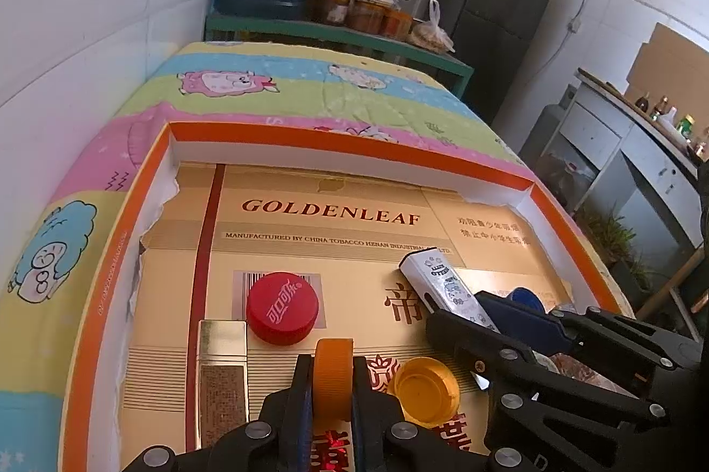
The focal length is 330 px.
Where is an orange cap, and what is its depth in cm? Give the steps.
Pixel: (333, 376)
Opposite edges: (312, 381), (352, 382)
Apparent size = √((352 − 312)² + (382 − 381)²) = 40 px
Physical size ≈ 1.3 cm
Depth = focal length × physical size / apparent size = 330 × 1.3 / 40 = 10.7 cm
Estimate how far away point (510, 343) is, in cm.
11.4
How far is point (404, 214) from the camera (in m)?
0.22
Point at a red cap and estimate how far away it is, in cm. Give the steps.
Pixel: (281, 307)
Opposite edges: (282, 271), (282, 346)
Apparent size = 346 − 271 = 75 px
Physical size ≈ 3.1 cm
Depth = focal length × physical size / apparent size = 330 × 3.1 / 75 = 13.6 cm
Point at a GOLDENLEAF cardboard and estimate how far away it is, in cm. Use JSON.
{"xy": [330, 220], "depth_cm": 19.3}
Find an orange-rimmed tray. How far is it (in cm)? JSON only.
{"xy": [87, 341], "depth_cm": 8.9}
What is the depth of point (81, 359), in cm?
8.3
